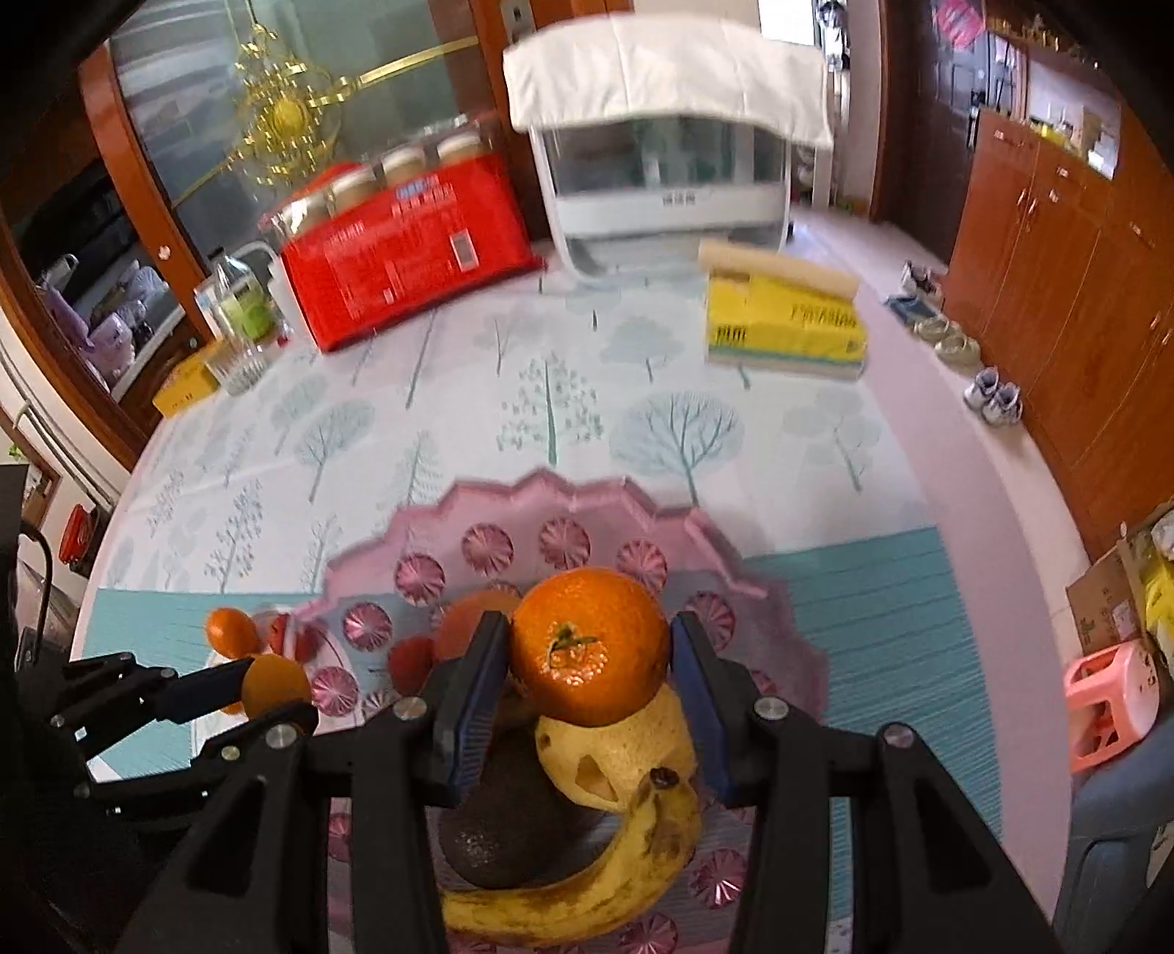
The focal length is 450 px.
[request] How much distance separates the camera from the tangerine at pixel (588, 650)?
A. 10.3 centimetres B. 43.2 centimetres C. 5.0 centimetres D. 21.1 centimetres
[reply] A
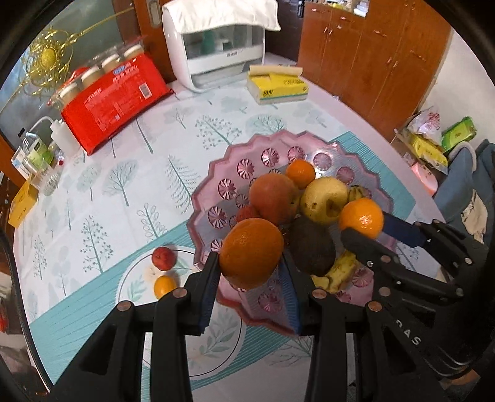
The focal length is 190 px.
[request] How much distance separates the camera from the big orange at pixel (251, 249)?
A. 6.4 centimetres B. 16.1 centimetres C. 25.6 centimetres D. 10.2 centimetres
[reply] D
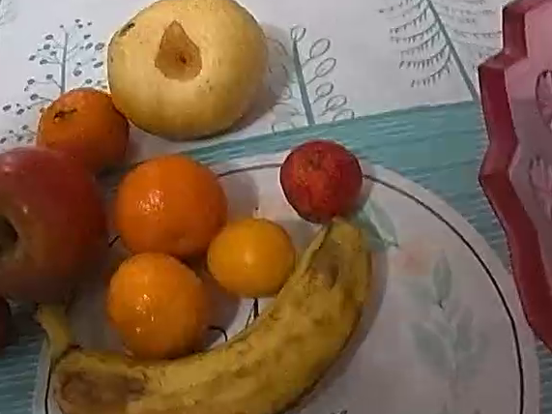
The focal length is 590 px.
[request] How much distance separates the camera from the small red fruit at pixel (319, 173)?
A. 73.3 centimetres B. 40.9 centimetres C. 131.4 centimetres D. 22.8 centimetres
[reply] D
